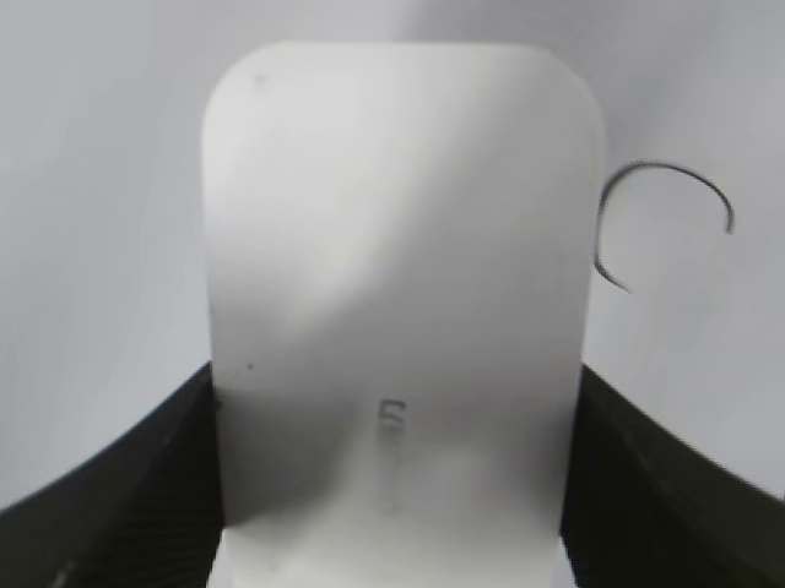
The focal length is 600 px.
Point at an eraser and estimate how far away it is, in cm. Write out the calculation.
Pixel: (394, 246)
Endpoints: (210, 315), (585, 315)
Span in pixels = 585 - 210 = 375 px
Actual span ≈ 6.0 cm
Depth = focal length * actual span / span in pixels = 600 * 6.0 / 375 = 9.6 cm
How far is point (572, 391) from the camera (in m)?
0.100
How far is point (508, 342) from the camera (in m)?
0.096
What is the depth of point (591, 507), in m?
0.093
